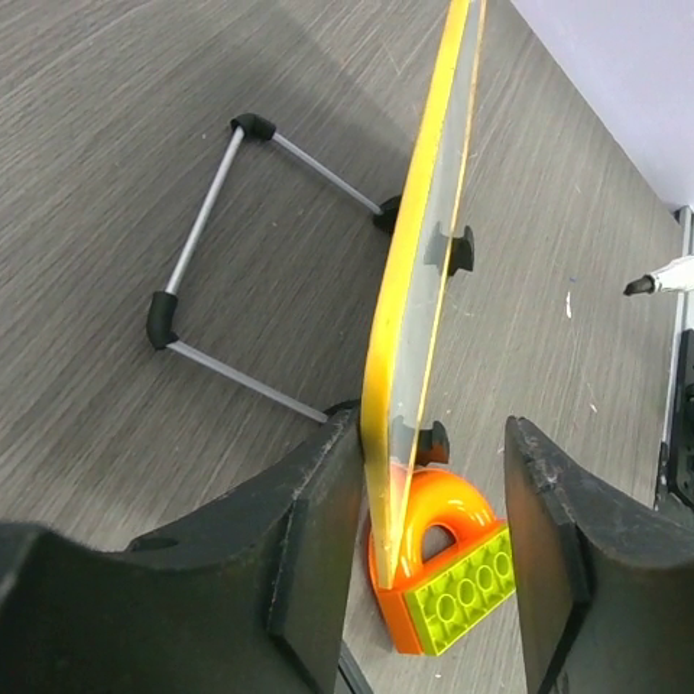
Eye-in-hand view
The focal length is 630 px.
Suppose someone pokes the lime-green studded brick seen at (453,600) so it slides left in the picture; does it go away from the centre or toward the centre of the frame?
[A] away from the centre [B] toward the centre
[B]
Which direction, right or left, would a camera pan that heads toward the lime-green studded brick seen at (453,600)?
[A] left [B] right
[B]
